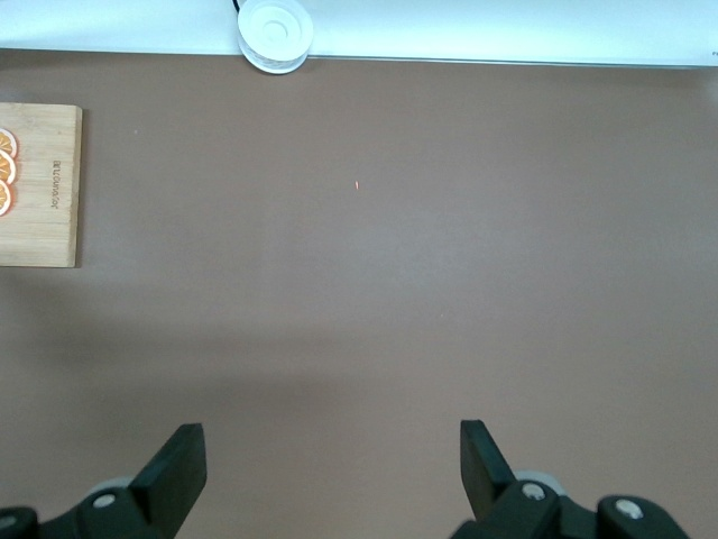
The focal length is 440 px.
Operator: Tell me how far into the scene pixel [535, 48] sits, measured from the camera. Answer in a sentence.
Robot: The picture puts pixel [535, 48] at a depth of 25.3 inches.
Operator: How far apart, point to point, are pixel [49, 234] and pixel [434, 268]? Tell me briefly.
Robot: Straight-line distance, pixel [49, 234] to pixel [434, 268]: 21.9 inches.
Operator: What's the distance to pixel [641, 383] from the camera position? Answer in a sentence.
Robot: The z-distance from the camera to pixel [641, 383] is 25.4 inches.
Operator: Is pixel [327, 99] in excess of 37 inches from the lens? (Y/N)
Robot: N.
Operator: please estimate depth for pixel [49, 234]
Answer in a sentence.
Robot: In camera coordinates, pixel [49, 234] has a depth of 24.2 inches.
